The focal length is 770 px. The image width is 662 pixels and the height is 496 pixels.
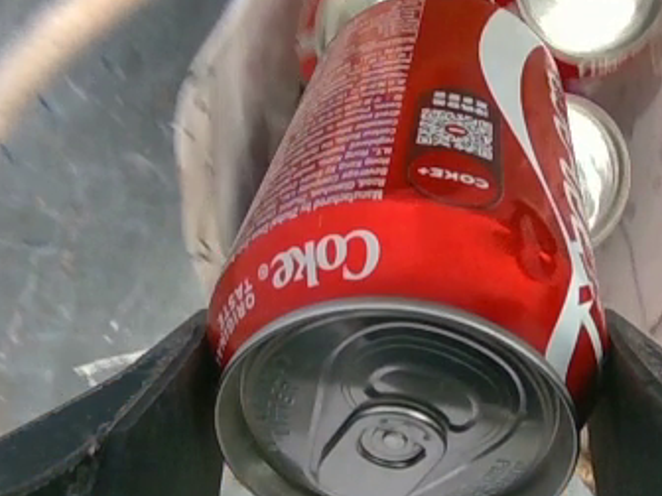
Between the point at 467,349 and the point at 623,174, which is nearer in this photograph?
the point at 467,349

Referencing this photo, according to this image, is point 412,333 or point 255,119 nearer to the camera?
point 412,333

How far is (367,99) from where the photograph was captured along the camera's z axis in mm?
130

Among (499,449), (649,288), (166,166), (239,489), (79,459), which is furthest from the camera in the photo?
(239,489)

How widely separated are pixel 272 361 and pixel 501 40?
3.18 inches

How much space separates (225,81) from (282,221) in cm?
11.4

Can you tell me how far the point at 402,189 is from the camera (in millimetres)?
107

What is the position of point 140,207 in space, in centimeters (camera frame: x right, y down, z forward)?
(-8.5, -1.8, 35.8)

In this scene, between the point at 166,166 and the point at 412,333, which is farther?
the point at 166,166

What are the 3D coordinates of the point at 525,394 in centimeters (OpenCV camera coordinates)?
(2.7, 2.0, 10.5)

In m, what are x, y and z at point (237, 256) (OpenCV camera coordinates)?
(-0.014, 0.001, 0.119)

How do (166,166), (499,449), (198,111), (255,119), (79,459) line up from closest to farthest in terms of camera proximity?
(79,459), (499,449), (198,111), (255,119), (166,166)

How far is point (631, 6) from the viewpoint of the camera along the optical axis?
240 mm

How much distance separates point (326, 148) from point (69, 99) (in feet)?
0.85

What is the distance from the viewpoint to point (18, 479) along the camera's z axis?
78mm

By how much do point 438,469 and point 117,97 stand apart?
0.28 metres

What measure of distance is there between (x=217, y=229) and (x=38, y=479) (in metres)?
0.15

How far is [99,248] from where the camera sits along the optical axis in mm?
361

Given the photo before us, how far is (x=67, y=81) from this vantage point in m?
0.35

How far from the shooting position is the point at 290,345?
0.11 metres

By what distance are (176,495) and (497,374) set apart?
47 mm

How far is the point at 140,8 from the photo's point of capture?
1.128 feet

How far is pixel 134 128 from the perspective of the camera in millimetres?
352
